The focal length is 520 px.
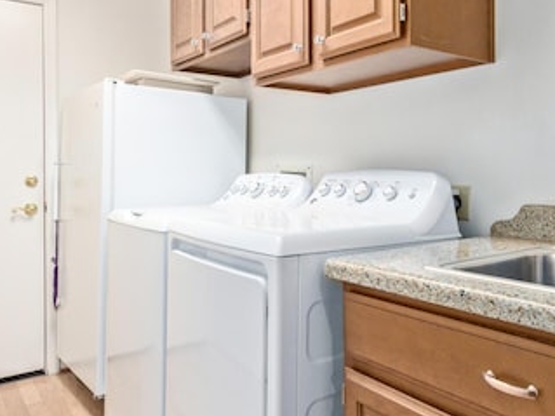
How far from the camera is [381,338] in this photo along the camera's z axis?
1.03 metres

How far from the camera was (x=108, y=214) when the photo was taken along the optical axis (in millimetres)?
2243

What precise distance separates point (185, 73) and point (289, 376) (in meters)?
2.19

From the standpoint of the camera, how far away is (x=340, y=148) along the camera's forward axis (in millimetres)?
2063

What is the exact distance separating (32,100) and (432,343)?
104 inches

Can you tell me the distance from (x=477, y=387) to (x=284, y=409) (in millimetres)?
485

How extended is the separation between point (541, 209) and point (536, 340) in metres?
0.69

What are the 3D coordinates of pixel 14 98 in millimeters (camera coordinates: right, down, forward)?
(-1364, -585, 2825)

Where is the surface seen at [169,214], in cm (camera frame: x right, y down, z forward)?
(-37, 2, 186)

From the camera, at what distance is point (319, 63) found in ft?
5.16

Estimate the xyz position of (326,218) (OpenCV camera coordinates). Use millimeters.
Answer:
(153, 28, 1557)

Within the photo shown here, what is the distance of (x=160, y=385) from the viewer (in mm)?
1708

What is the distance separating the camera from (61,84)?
9.64 ft

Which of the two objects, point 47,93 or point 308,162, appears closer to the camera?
point 308,162

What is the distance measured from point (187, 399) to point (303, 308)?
560 millimetres

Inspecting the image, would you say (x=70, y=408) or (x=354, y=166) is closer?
(x=354, y=166)

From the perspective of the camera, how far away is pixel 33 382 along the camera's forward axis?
9.47 ft

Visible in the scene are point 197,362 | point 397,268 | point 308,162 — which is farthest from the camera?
point 308,162

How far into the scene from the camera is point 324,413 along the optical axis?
4.11 feet

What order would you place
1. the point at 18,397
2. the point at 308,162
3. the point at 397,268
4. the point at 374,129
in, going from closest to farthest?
the point at 397,268 < the point at 374,129 < the point at 308,162 < the point at 18,397

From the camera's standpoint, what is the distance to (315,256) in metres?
1.20

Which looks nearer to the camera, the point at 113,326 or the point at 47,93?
the point at 113,326

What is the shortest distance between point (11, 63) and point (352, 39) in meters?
2.14
